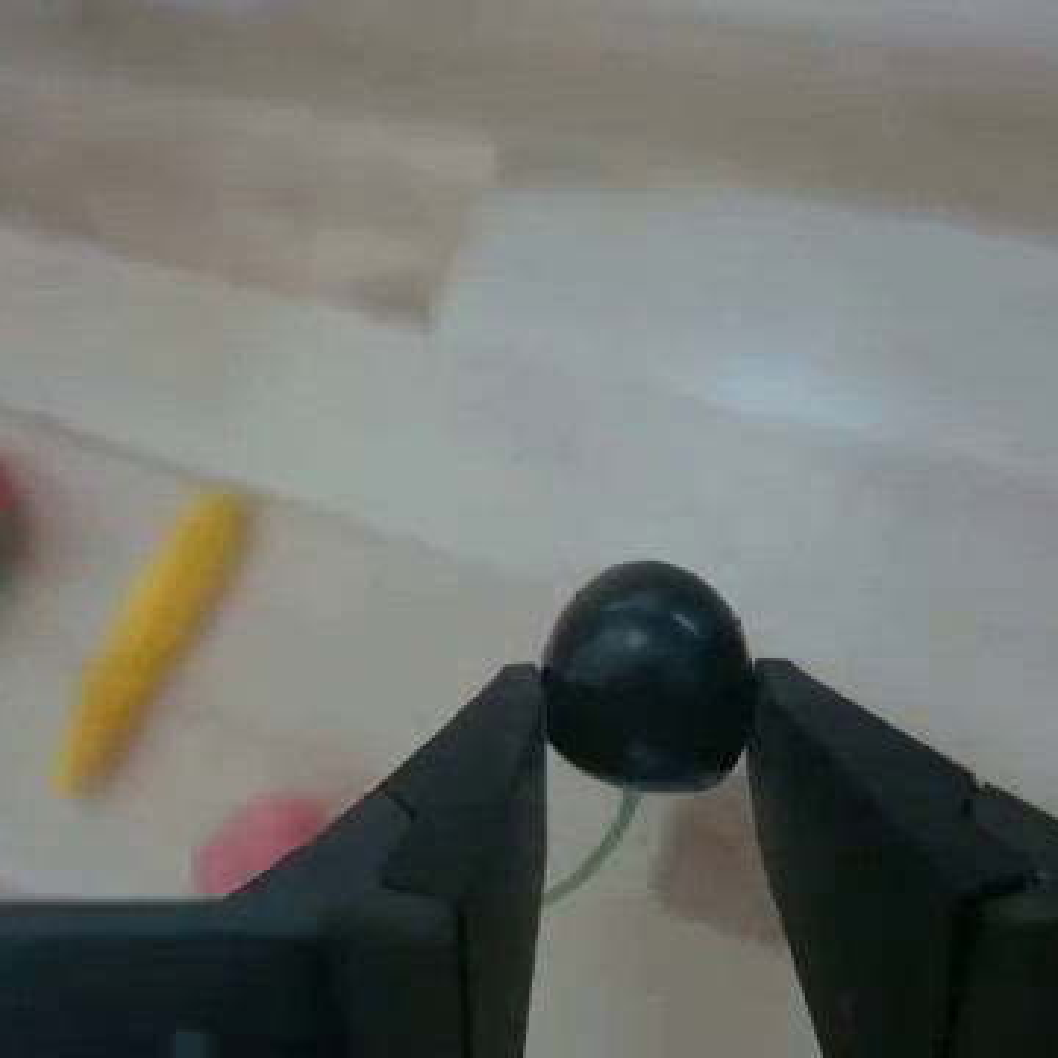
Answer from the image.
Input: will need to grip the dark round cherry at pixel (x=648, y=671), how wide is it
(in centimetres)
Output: 2.3 cm wide.
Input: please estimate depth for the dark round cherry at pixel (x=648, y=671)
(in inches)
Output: Roughly 4.0 in from the viewpoint.
